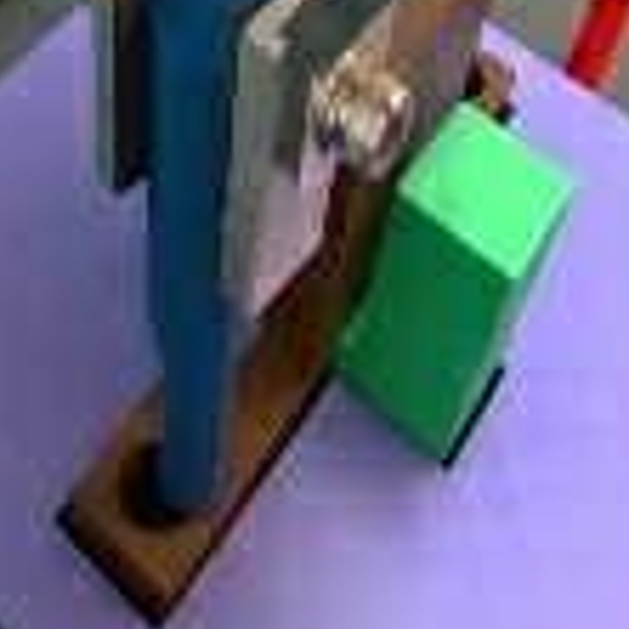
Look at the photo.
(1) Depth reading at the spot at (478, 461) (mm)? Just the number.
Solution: 241
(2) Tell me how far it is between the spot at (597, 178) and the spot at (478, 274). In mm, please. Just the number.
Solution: 115
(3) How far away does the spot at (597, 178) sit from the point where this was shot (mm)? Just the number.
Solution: 301
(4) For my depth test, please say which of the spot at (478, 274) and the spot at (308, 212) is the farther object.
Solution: spot at (478, 274)
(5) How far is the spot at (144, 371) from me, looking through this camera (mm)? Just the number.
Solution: 235
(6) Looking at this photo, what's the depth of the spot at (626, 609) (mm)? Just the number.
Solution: 228
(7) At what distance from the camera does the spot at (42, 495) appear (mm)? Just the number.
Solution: 212
